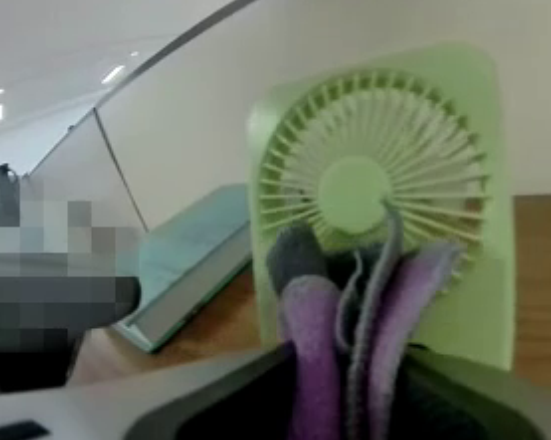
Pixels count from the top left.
Prompt: In three-dimensional space, how far apart are the spot at pixel 510,90 and the spot at pixel 386,341?
Response: 0.234 metres.

Prompt: how much further is the spot at pixel 199,194 than the spot at pixel 386,341 from the cam
Response: 0.445 metres.

Prompt: I want to know how far the spot at pixel 341,14 is from the spot at pixel 534,261.
Response: 0.267 metres.

Prompt: how far away is the spot at pixel 534,261 from the camera in this shot
Response: 0.152 metres.

Prompt: How far away from the viewer does the spot at pixel 510,90 sit?
Response: 0.182 metres.

Prompt: Estimate the distance that separates the spot at pixel 249,98 and the spot at pixel 221,66.
Response: 0.059 metres.

